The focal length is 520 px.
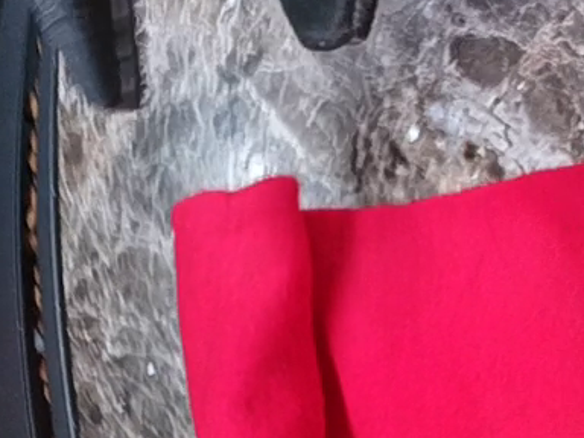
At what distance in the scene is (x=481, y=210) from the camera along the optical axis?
3.36 inches

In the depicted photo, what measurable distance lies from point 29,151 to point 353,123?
3.86 inches

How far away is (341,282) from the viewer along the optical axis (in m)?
0.089

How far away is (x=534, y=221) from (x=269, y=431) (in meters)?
0.056

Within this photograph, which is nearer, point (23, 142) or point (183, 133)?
point (183, 133)

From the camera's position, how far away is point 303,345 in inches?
3.42

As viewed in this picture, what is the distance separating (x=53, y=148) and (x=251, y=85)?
0.062 m

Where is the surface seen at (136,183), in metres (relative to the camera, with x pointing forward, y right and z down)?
(0.120, -0.037, -0.009)

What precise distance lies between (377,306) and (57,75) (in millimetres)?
111

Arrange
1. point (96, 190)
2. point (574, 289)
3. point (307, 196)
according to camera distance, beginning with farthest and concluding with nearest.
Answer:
1. point (96, 190)
2. point (307, 196)
3. point (574, 289)

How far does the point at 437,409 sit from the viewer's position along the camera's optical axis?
0.278 ft

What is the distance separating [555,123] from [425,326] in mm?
43

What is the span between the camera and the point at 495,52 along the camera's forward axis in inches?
3.55

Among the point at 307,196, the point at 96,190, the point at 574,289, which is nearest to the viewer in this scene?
the point at 574,289

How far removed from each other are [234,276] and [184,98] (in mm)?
49

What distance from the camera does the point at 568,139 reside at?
0.084m

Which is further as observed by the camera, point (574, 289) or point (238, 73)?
point (238, 73)

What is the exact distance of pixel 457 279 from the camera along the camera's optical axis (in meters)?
0.086

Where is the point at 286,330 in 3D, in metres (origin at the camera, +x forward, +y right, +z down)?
(0.086, -0.001, 0.019)

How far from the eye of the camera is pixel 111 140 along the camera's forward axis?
12.4cm

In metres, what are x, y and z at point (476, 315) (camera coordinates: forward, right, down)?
(0.084, 0.032, 0.016)

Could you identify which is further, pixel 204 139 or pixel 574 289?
pixel 204 139

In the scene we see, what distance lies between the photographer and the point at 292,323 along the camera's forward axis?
0.087 metres
